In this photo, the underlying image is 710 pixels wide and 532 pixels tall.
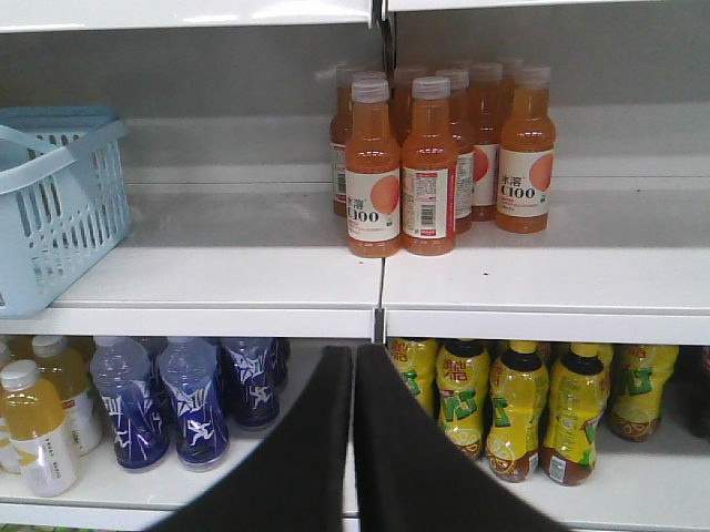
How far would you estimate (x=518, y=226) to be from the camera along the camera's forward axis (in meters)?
0.686

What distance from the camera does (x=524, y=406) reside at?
65.0 centimetres

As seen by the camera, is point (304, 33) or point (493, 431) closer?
point (493, 431)

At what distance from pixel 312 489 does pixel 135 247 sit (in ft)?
2.259

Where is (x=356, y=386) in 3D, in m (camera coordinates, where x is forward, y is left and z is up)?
(0.098, -0.001, -0.024)

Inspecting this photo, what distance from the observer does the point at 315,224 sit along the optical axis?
744 millimetres

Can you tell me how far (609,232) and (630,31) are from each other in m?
0.275

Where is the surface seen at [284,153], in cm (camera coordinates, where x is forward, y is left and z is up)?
(84.3, 10.4, 14.7)

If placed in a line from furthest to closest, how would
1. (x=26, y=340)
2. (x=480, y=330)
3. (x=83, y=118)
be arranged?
(x=26, y=340) → (x=83, y=118) → (x=480, y=330)

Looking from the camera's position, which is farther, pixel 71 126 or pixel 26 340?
pixel 26 340

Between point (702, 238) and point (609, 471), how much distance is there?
1.031 feet

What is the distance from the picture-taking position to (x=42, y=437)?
67.6 cm

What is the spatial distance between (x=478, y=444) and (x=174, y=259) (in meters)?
0.454

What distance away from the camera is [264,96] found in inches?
31.93

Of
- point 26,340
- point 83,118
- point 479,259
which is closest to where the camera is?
point 479,259

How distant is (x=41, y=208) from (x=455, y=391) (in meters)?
0.504

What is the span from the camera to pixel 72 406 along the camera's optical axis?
72.5 centimetres

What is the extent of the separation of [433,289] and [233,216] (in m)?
0.340

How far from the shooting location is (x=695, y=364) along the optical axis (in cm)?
76.2

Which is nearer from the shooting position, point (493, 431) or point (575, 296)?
point (575, 296)

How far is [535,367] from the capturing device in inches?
25.26

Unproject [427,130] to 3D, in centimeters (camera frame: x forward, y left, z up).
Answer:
(59.3, -8.1, 12.9)

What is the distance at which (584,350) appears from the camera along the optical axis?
0.630 meters
